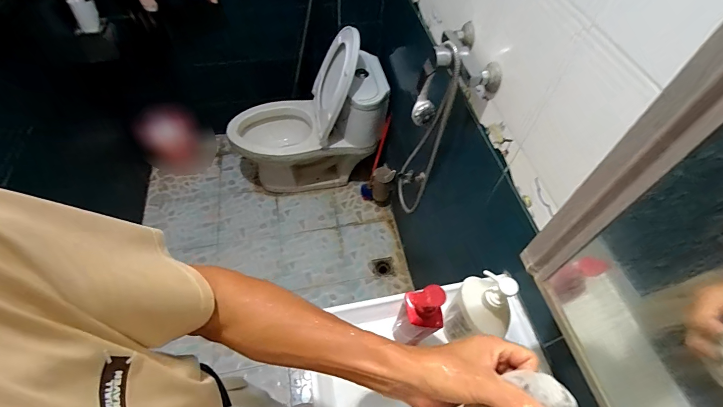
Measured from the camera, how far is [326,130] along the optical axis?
1553 millimetres

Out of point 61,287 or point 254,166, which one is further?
point 254,166

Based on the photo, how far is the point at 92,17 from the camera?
4.766 ft

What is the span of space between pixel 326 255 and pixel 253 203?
48.7cm

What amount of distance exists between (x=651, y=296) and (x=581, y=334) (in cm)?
23.6

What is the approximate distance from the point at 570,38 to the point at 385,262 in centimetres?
130.4

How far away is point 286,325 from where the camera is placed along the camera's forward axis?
38.3 centimetres

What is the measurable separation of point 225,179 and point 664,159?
6.310 feet

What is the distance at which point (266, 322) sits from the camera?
385 millimetres

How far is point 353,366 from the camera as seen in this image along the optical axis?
14.42 inches

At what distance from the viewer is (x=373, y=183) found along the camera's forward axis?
5.978 ft

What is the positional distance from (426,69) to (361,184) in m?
1.169

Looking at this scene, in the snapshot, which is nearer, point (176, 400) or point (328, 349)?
point (176, 400)

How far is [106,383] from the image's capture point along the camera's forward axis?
243 mm

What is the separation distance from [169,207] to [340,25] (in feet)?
3.850

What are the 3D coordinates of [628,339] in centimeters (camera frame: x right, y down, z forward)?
(52.8, 27.0, 69.7)

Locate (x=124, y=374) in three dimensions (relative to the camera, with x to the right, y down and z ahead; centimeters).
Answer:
(-17.4, 12.5, 25.8)

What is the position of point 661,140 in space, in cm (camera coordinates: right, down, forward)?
(25.2, -5.3, 29.6)

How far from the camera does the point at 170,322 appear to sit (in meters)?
0.333

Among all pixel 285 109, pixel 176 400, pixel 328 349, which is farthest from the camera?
pixel 285 109

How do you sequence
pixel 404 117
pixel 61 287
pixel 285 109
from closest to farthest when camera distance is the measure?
pixel 61 287, pixel 404 117, pixel 285 109

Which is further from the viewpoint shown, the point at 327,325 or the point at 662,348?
the point at 662,348

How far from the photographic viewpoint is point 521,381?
1.071 feet
